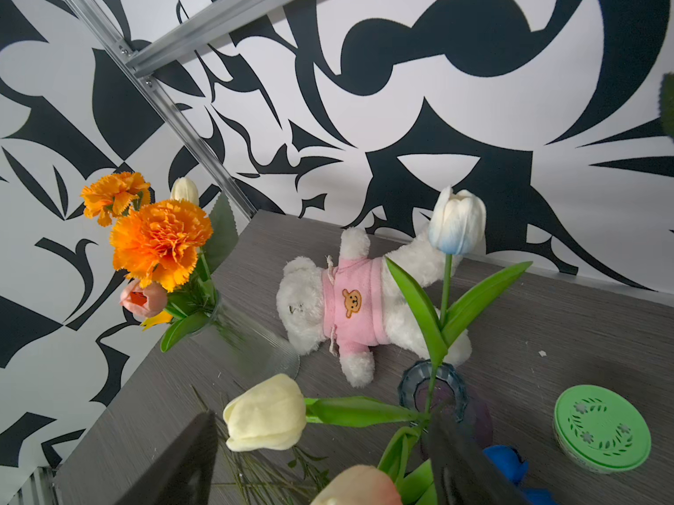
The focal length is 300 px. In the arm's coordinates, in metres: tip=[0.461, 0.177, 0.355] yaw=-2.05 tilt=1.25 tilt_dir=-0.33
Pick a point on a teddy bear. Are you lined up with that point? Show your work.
Teddy bear: at (338, 307)
Spot straight below the gripper: (382, 459)
Error right in the image ≈ -0.107 m
Error up in the image ≈ 0.224 m
Image right, in the arm's axes = (cos(yaw), sin(yaw)) = (cos(-2.05), sin(-2.05)) = (-0.461, -0.887)
Image up, in the arm's axes = (-sin(yaw), cos(yaw)) = (0.887, -0.461)
Move = error right × image right + error up × image up = -0.107 × (-0.461, -0.887) + 0.224 × (0.887, -0.461) = (0.248, -0.008) m
Target = tip + move = (0.461, 0.177) + (0.248, -0.008) = (0.709, 0.169) m
Length of the move = √(0.248² + (-0.008)²) = 0.248 m
Lined up (within 0.02 m)? 0.248 ≥ 0.02, so no
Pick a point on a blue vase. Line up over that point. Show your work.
Blue vase: at (406, 389)
Spot straight below the gripper: (382, 459)
Error right in the image ≈ -0.013 m (as if seen from straight overhead; perspective puts the point's pixel right of the landing spot)
Error up in the image ≈ 0.077 m
Image right, in the arm's axes = (cos(yaw), sin(yaw)) = (cos(-2.05), sin(-2.05)) = (-0.461, -0.887)
Image up, in the arm's axes = (-sin(yaw), cos(yaw)) = (0.887, -0.461)
Move = error right × image right + error up × image up = -0.013 × (-0.461, -0.887) + 0.077 × (0.887, -0.461) = (0.074, -0.024) m
Target = tip + move = (0.461, 0.177) + (0.074, -0.024) = (0.535, 0.153) m
Length of the move = √(0.074² + (-0.024)²) = 0.078 m
Lined up already (within 0.02 m)? 0.078 ≥ 0.02, so no
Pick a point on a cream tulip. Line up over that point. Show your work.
Cream tulip: at (265, 415)
Spot straight below the gripper: (382, 459)
Error right in the image ≈ -0.058 m
Error up in the image ≈ 0.021 m
Image right, in the arm's axes = (cos(yaw), sin(yaw)) = (cos(-2.05), sin(-2.05)) = (-0.461, -0.887)
Image up, in the arm's axes = (-sin(yaw), cos(yaw)) = (0.887, -0.461)
Move = error right × image right + error up × image up = -0.058 × (-0.461, -0.887) + 0.021 × (0.887, -0.461) = (0.045, 0.042) m
Target = tip + move = (0.461, 0.177) + (0.045, 0.042) = (0.506, 0.219) m
Length of the move = √(0.045² + 0.042²) = 0.062 m
Lined up already (within 0.02 m)? 0.062 ≥ 0.02, so no
